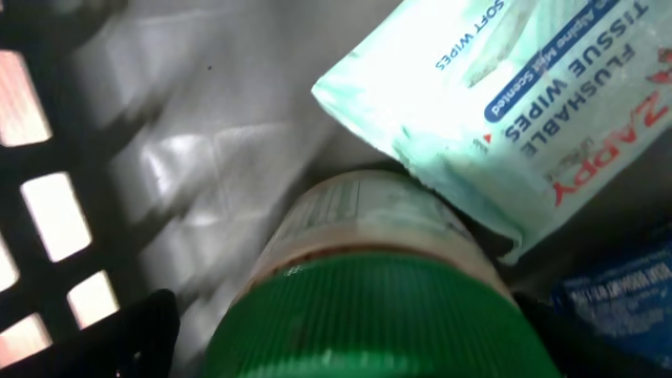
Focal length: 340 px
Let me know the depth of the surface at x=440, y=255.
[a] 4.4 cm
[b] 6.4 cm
[b] 6.4 cm
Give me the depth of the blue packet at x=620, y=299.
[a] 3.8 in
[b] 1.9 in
[a] 3.8 in
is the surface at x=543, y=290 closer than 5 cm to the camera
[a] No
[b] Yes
[a] No
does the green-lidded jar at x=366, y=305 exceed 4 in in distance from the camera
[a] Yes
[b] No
[b] No
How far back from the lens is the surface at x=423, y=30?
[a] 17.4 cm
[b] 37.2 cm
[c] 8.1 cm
[c] 8.1 cm
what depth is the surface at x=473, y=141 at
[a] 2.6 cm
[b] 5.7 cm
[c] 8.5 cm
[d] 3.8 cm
[c] 8.5 cm
